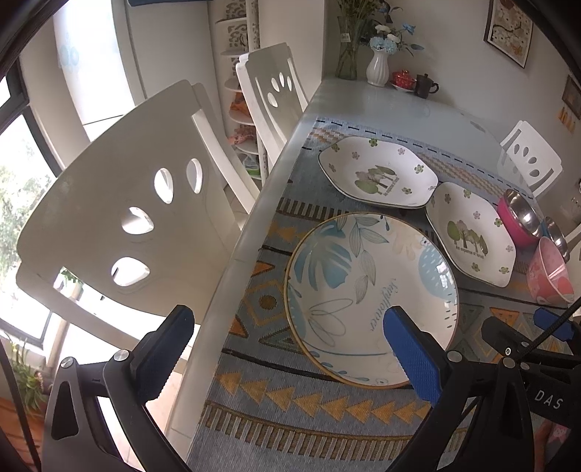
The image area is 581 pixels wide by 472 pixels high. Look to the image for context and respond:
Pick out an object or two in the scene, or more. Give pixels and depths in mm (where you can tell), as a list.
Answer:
- magenta steel bowl (519, 217)
- round blue-leaf plate (367, 291): 234 mm
- pink patterned bowl (550, 274)

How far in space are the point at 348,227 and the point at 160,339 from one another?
23.5 centimetres

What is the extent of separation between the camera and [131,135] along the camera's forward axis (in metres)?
0.197

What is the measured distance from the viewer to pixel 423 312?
8.48 inches

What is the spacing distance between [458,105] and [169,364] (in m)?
1.250

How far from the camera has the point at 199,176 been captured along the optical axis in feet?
1.073

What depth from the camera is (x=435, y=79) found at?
2.179ft

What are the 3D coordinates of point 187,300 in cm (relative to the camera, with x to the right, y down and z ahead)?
(-15.5, 9.7, 30.8)

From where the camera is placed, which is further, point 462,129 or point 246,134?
point 246,134

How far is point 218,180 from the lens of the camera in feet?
1.196

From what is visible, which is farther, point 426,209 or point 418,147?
point 418,147

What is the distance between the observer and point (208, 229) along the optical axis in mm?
347

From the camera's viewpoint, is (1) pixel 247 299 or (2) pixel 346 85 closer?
(1) pixel 247 299

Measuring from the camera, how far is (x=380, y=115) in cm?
52.8

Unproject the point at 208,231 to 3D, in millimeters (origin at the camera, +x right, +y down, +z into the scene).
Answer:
(-131, -8, 347)

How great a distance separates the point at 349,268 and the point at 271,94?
491mm

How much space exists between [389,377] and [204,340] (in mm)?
187

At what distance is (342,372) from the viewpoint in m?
0.168
